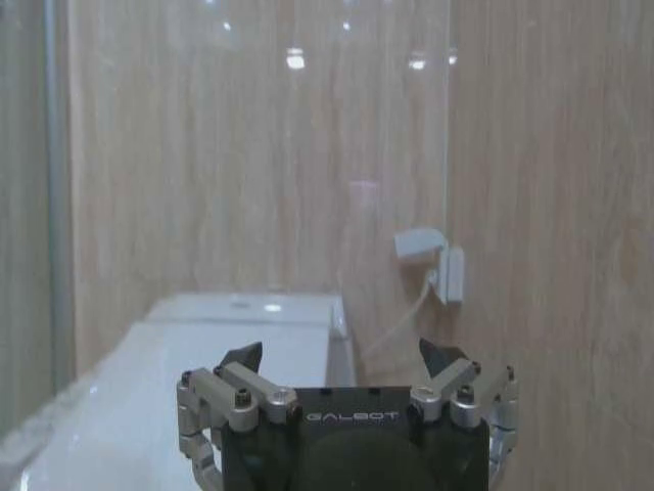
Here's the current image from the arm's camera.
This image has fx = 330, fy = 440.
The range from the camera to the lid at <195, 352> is 55.0 cm.
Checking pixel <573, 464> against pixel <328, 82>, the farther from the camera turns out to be pixel <328, 82>.
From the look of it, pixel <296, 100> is 90.9 cm from the camera.
